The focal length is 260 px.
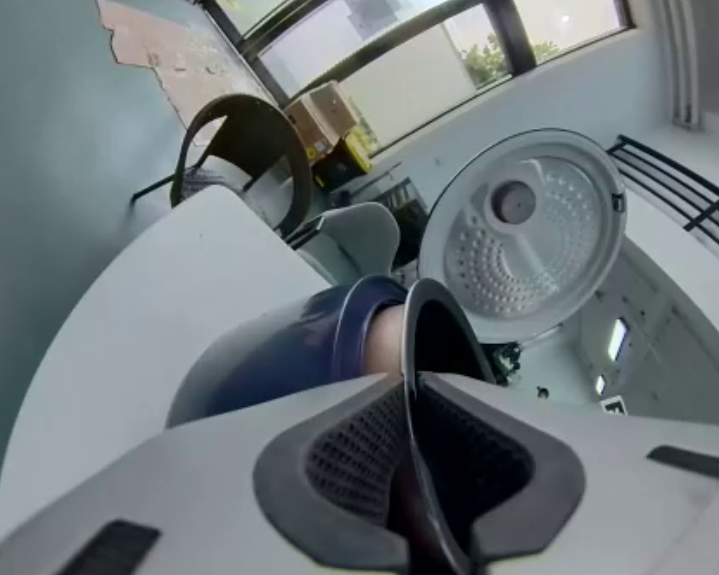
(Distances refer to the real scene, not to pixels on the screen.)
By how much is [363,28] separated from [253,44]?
4.362ft

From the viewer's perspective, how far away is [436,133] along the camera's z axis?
2.78 metres

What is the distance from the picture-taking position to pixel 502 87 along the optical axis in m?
2.35

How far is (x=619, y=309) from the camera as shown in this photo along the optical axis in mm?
2962

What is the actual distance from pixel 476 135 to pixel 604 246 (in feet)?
10.91

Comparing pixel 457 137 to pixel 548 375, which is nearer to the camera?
pixel 457 137

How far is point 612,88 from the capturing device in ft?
6.39

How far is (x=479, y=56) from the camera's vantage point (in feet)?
7.37

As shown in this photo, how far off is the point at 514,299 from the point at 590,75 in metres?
4.23

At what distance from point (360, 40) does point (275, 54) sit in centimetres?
103.4

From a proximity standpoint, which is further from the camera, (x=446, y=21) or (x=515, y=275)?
(x=446, y=21)

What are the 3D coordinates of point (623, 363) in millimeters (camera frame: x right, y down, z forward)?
(4912, 1708, 3518)

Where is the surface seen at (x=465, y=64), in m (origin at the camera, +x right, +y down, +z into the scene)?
(1.211, -2.739, 2.352)

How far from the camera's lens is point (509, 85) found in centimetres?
229.2

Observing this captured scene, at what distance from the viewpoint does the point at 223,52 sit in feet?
6.94

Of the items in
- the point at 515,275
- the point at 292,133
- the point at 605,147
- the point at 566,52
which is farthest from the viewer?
the point at 605,147

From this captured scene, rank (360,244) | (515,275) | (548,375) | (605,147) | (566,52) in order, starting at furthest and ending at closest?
(548,375), (605,147), (566,52), (360,244), (515,275)

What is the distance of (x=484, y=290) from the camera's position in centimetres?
29.5

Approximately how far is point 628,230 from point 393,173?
2642 mm

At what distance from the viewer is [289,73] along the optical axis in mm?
2579

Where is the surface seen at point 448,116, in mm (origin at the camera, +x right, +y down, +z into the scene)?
(1042, -2110, 2684)

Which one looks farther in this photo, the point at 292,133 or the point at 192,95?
the point at 192,95

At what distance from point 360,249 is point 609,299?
177.84 inches
